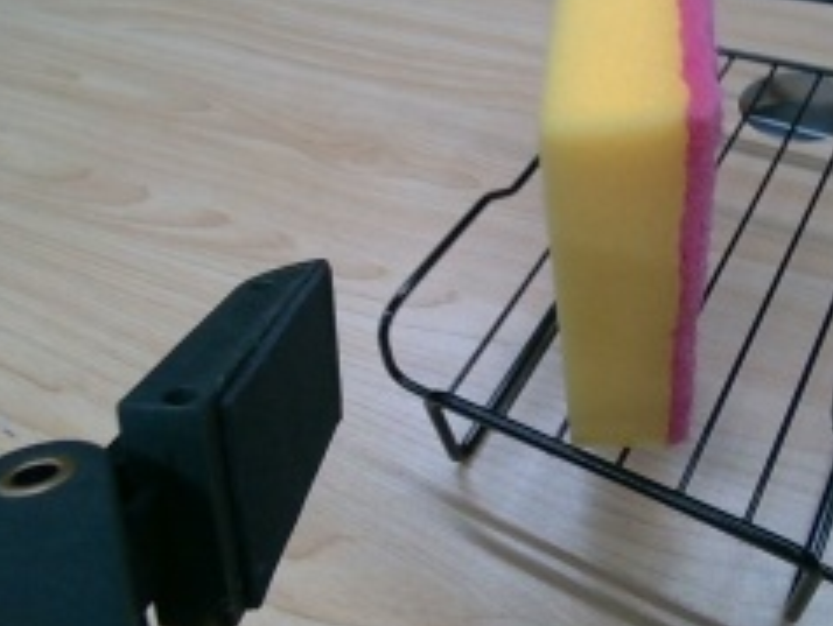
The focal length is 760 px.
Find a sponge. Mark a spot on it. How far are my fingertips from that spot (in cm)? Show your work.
Where the fingertips would meet: pixel (587, 330), depth ~ 11.2 cm
Sponge: pixel (628, 120), depth ~ 12.4 cm
Forward = object depth - fingertip depth = 12.4 - 11.2 = 1.2 cm
Right of the fingertips ~ 0.8 cm
Down from the fingertips ~ -3.3 cm
Straight-line distance = sqrt(forward**2 + right**2 + down**2) = sqrt(1.2**2 + 0.8**2 + (-3.3)**2) = 3.6 cm
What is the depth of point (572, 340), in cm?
16.5
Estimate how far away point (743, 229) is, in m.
0.295
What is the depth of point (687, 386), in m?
0.176
